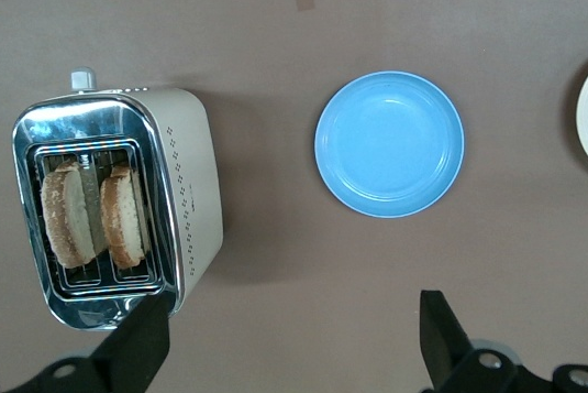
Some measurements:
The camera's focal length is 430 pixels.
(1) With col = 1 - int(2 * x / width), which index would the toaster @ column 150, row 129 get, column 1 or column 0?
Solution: column 1
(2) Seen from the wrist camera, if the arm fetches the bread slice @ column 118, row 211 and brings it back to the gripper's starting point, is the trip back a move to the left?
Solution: no
